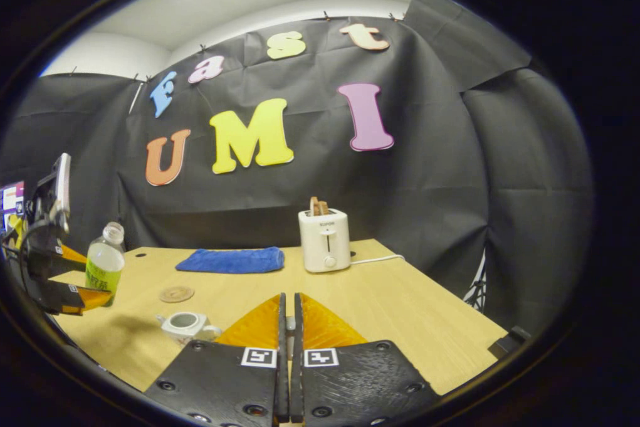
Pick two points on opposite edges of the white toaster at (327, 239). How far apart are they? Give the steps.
Physical span: about 12.5 cm
Opposite edges: (300, 242), (349, 237)
Apparent span = sqrt((349 - 300)^2 + (242 - 237)^2) = 49 px
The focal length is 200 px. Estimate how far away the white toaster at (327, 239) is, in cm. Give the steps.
Distance from the camera = focal length * physical span / apparent span = 200 * 12.5 / 49 = 51.0 cm
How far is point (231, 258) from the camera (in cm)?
62.4
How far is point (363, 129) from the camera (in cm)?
62.6
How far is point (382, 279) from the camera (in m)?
0.403
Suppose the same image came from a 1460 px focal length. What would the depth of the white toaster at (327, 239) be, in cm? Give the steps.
Distance from the camera = focal length * physical span / apparent span = 1460 * 12.5 / 49 = 372.4 cm
